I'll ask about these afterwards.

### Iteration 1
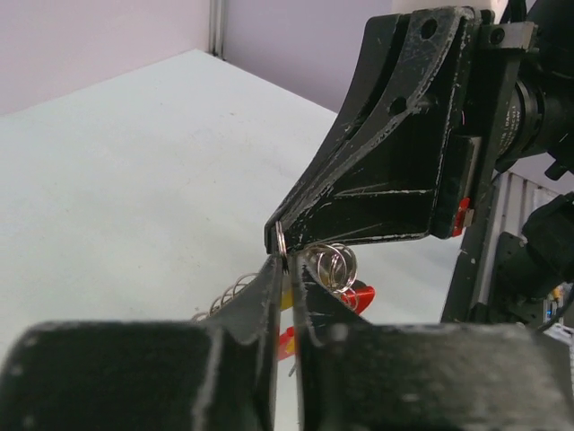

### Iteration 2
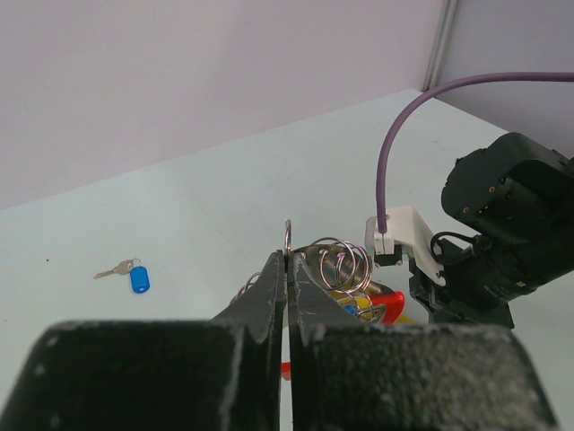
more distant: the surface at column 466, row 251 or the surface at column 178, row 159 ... surface at column 178, row 159
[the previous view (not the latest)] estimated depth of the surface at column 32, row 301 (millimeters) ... 356
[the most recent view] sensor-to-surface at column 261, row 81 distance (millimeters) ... 706
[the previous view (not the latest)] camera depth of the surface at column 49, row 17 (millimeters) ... 531
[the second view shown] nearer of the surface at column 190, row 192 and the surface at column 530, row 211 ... surface at column 530, row 211
